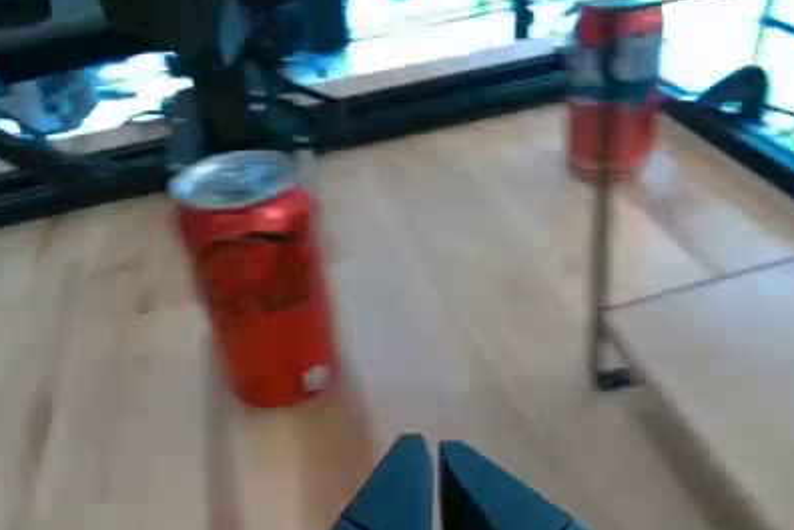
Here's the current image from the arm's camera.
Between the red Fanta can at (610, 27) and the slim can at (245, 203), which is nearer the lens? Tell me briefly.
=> Should be the slim can.
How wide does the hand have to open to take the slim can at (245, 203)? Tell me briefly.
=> Maybe 57 millimeters.
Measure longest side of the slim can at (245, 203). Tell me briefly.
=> Roughly 128 millimeters.
